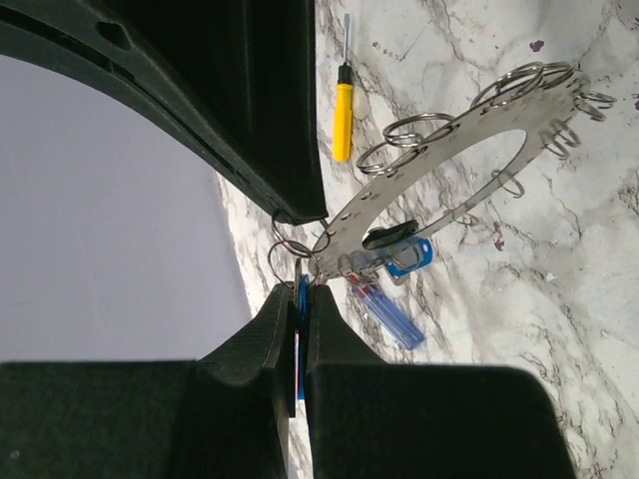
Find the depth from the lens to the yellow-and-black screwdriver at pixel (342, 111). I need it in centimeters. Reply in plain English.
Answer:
Along the camera's viewing axis, the yellow-and-black screwdriver at pixel (342, 111) is 42.1 centimeters out.
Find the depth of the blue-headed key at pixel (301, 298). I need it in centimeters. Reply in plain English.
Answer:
Along the camera's viewing axis, the blue-headed key at pixel (301, 298) is 12.6 centimeters out.
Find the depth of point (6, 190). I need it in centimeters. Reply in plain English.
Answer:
Along the camera's viewing axis, point (6, 190) is 54.5 centimeters out.
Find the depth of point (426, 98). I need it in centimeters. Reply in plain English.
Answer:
Along the camera's viewing axis, point (426, 98) is 35.5 centimeters out.
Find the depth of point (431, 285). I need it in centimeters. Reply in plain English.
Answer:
Along the camera's viewing axis, point (431, 285) is 39.2 centimeters out.
